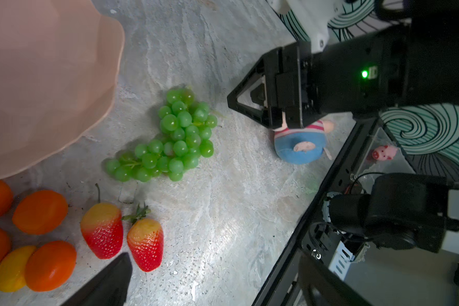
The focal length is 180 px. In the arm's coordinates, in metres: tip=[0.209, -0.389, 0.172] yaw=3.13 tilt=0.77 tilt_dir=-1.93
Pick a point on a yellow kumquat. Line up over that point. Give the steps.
Yellow kumquat: at (14, 268)
Where the gripper would land: (176, 228)
Gap right in the picture ≈ -0.158 m
Gap up in the picture ≈ -0.026 m
Picture right, in the arm's axes = (cos(yaw), sin(yaw)) = (cos(3.13), sin(3.13)) = (-1.000, 0.012)
Picture up, in the arm's axes = (-sin(yaw), cos(yaw)) = (-0.012, -1.000)
Move = gap right × picture right + gap up × picture up = -0.158 × (-1.000, 0.012) + (-0.026) × (-0.012, -1.000) = (0.158, 0.024) m
New position = tip + move = (0.209, -0.389) + (0.158, 0.024) = (0.367, -0.365) m
Length of the move = √(0.158² + 0.024²) = 0.160 m
Lined up already (within 0.02 m)? 0.160 ≥ 0.02, so no
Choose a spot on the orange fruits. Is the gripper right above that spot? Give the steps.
Orange fruits: at (40, 211)
Where the gripper would land: (176, 228)
Gap right in the picture ≈ -0.140 m
Gap up in the picture ≈ 0.023 m
Picture right, in the arm's axes = (cos(yaw), sin(yaw)) = (cos(3.13), sin(3.13)) = (-1.000, 0.012)
Picture up, in the arm's axes = (-sin(yaw), cos(yaw)) = (-0.012, -1.000)
Move = gap right × picture right + gap up × picture up = -0.140 × (-1.000, 0.012) + 0.023 × (-0.012, -1.000) = (0.140, -0.025) m
New position = tip + move = (0.209, -0.389) + (0.140, -0.025) = (0.349, -0.414) m
Length of the move = √(0.140² + (-0.025)²) = 0.142 m
Lined up (within 0.02 m)? 0.142 ≥ 0.02, so no
